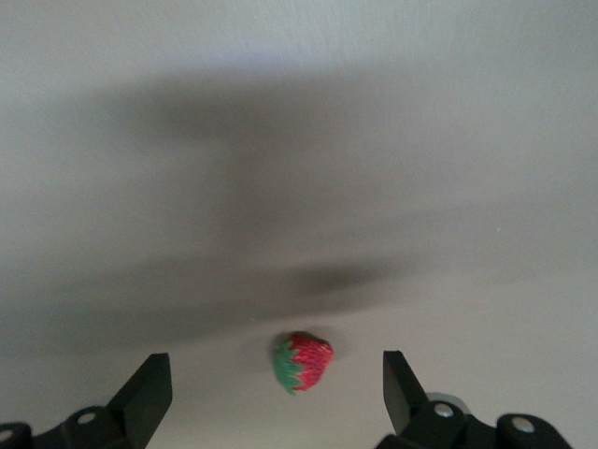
Could you tell me the width of the strawberry?
Answer: 3.4 centimetres
